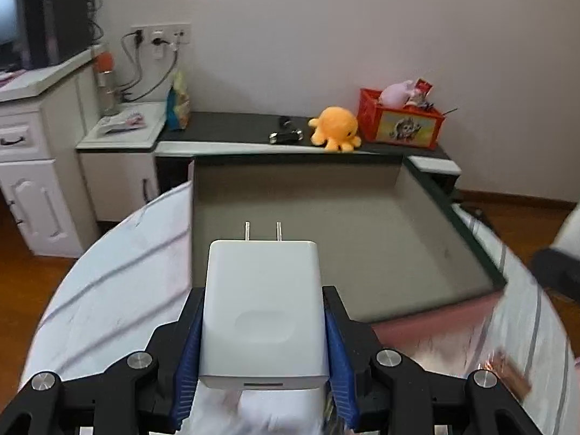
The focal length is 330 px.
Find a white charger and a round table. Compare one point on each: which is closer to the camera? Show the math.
White charger: pixel (265, 314), depth ≈ 9.9 cm
Round table: pixel (117, 287), depth ≈ 28.6 cm
Depths: 9.9 < 28.6
Closer: white charger
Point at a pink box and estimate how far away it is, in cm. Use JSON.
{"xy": [333, 244], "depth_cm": 35.0}
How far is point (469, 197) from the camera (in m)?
1.683
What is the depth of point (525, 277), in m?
0.317
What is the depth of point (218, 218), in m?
0.371
